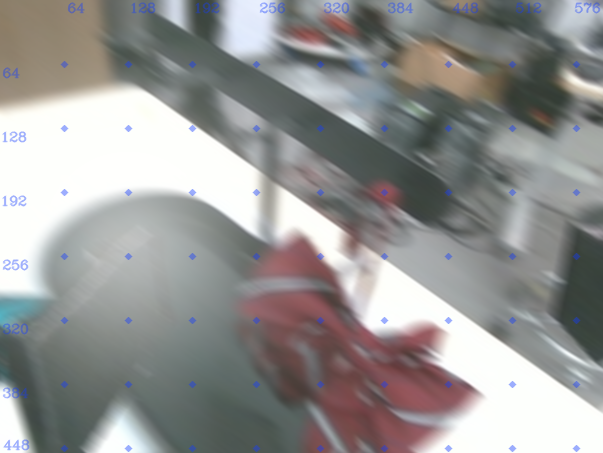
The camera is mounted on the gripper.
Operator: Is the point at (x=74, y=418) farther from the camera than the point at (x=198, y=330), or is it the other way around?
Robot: point at (x=198, y=330)
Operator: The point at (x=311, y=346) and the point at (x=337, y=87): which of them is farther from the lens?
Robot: point at (x=337, y=87)
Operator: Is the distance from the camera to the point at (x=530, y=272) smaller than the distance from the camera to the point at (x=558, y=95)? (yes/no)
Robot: yes
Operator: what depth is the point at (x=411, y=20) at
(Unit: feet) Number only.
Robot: 10.4
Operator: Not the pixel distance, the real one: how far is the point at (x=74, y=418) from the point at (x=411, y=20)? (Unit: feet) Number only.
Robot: 11.9
